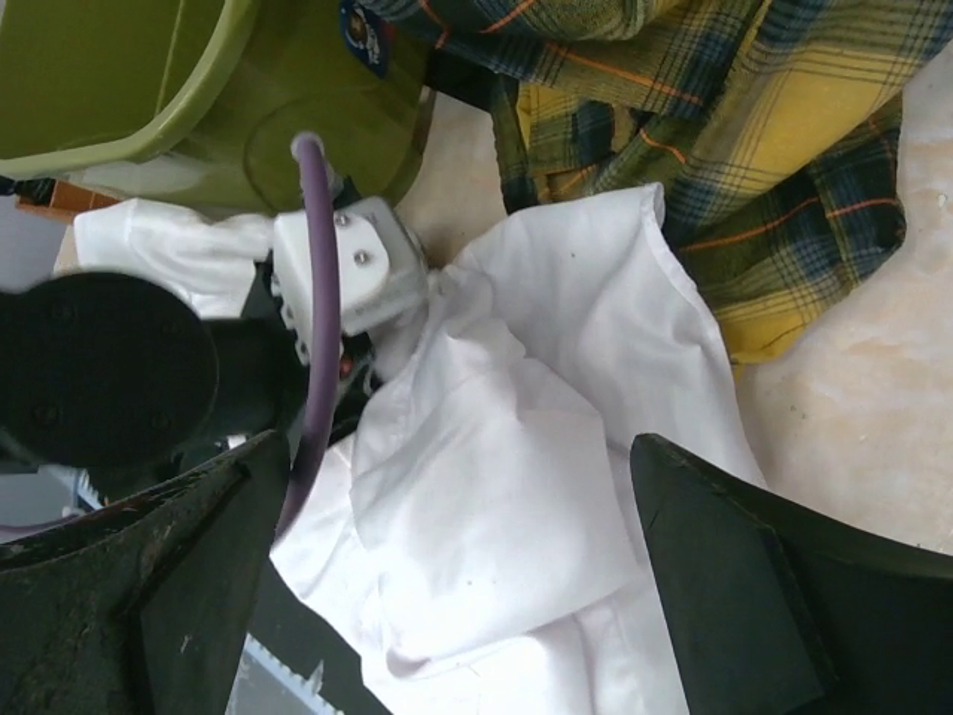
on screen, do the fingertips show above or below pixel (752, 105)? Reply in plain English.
In the image, the fingertips are below pixel (752, 105).
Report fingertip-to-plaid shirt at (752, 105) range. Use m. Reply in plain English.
Estimated at 0.19 m.
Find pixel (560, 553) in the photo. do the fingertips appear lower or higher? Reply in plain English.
The fingertips are higher in the photo.
